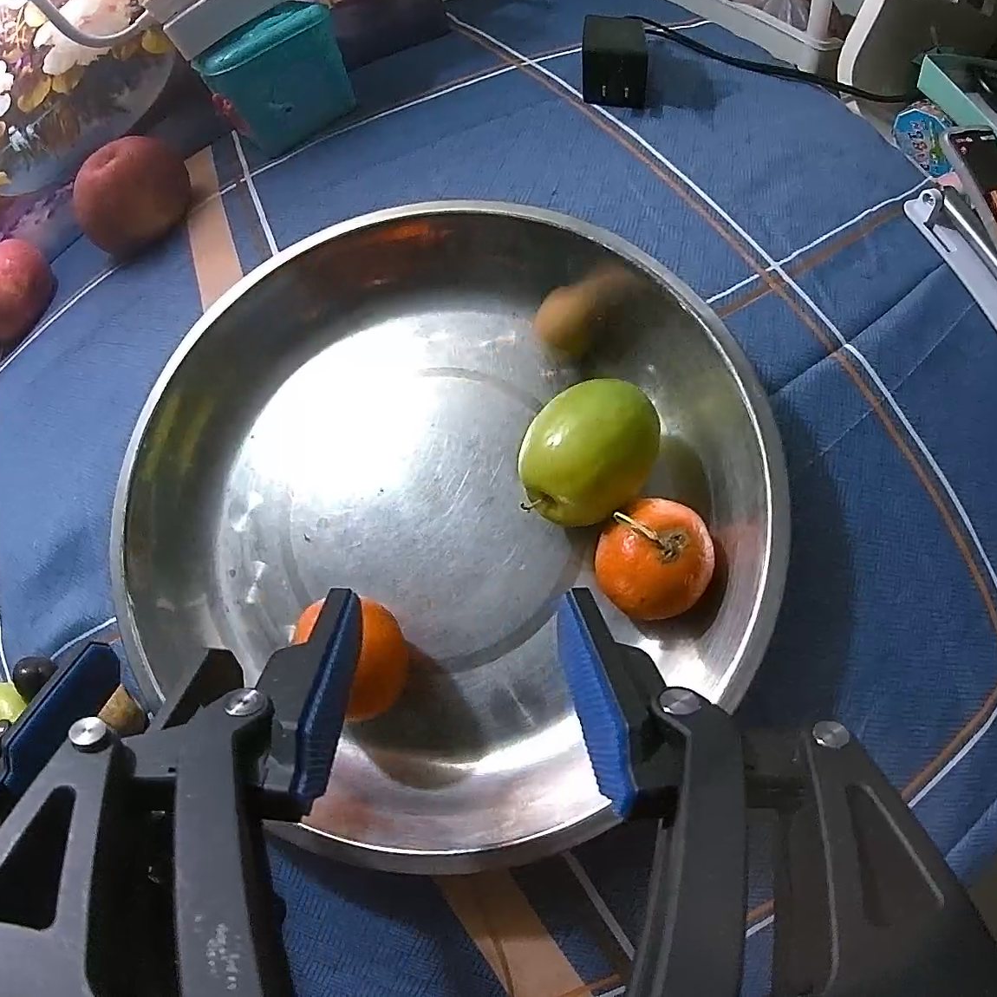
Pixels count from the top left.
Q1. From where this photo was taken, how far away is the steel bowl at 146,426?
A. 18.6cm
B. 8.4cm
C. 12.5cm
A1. A

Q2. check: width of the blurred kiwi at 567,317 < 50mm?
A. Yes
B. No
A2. A

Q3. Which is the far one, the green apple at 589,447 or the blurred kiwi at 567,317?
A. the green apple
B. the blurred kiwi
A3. B

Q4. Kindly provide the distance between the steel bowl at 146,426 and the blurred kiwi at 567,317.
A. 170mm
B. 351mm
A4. A

